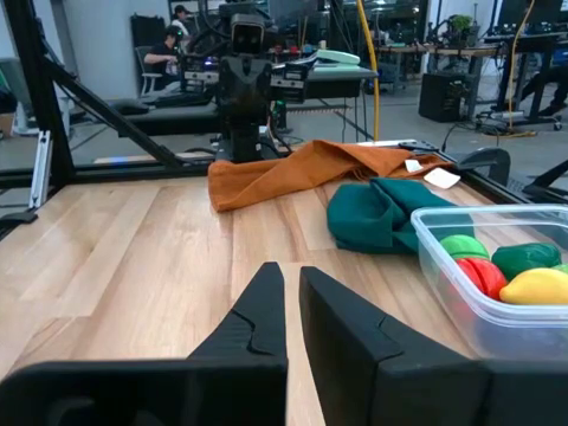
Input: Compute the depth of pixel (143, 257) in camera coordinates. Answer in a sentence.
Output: In this image, the depth of pixel (143, 257) is roughly 46.6 cm.
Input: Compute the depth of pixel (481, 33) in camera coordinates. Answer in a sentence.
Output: In this image, the depth of pixel (481, 33) is roughly 465.5 cm.
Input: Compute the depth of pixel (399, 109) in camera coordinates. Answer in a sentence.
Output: In this image, the depth of pixel (399, 109) is roughly 573.7 cm.
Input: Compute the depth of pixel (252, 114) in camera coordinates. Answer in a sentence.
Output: In this image, the depth of pixel (252, 114) is roughly 70.6 cm.
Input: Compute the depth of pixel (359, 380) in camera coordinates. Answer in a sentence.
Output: In this image, the depth of pixel (359, 380) is roughly 6.4 cm.
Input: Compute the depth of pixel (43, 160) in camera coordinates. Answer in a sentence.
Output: In this image, the depth of pixel (43, 160) is roughly 65.6 cm.
